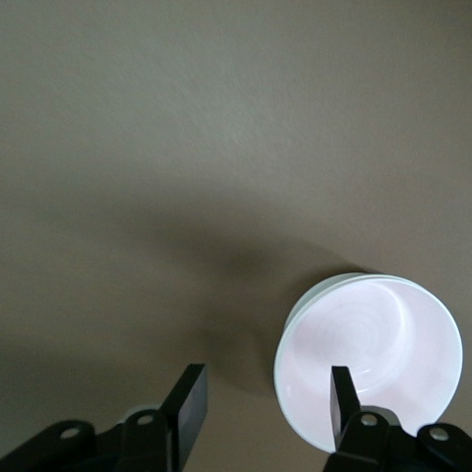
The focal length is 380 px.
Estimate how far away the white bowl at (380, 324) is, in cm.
25.1
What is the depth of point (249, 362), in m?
0.275
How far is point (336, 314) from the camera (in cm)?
26.9
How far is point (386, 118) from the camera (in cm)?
25.8
